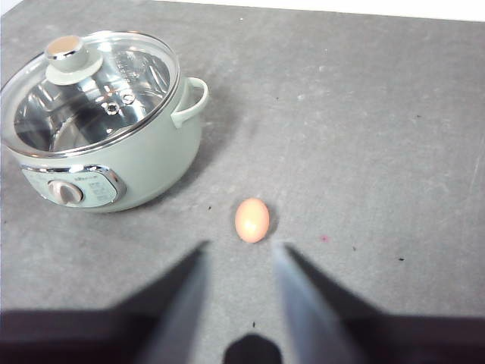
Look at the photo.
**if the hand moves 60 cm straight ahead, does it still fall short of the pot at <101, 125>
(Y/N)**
N

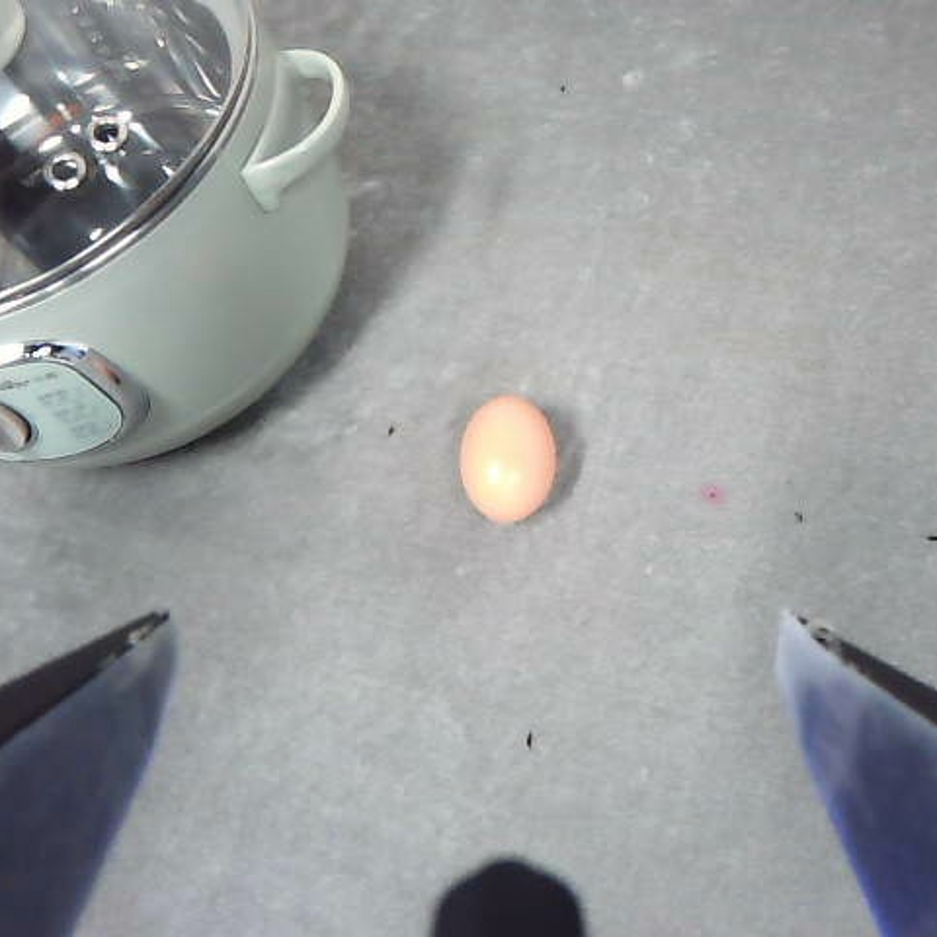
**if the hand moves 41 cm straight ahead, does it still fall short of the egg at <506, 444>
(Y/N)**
N

